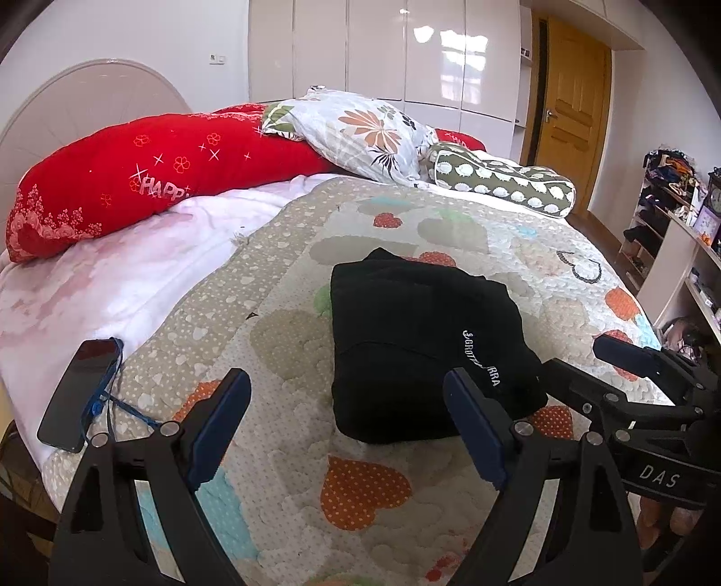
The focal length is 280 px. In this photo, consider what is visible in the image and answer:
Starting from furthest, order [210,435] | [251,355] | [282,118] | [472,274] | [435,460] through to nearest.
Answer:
[282,118] > [472,274] > [251,355] > [435,460] > [210,435]

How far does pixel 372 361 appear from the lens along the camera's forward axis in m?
0.19

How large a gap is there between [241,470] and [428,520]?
0.14 m

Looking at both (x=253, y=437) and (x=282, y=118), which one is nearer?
(x=253, y=437)

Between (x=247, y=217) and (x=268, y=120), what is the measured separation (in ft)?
0.95

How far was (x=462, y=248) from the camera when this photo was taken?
1.324ft

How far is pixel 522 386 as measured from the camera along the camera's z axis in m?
0.18

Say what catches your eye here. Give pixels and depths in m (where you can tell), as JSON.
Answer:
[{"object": "wooden door", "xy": [572, 117]}, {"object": "green patterned bolster", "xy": [504, 180], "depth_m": 0.567}, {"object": "floral pillow", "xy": [360, 131], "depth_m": 0.591}, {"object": "heart-patterned quilt", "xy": [360, 492], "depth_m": 0.155}, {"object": "red bolster", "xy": [157, 180], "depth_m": 0.465}, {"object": "dark phone", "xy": [76, 392]}]

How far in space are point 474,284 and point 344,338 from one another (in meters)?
0.14

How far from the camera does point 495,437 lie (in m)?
0.07

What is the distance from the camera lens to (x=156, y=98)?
39.49 inches

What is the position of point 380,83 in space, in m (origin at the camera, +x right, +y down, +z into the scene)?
(0.245, -1.562, 1.611)

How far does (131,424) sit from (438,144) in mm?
831

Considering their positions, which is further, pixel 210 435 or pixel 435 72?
pixel 435 72

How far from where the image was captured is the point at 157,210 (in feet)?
1.71

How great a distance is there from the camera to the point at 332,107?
594 millimetres

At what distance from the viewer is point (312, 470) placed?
0.17 meters

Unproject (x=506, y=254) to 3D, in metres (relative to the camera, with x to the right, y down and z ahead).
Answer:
(0.259, -0.066, 0.396)
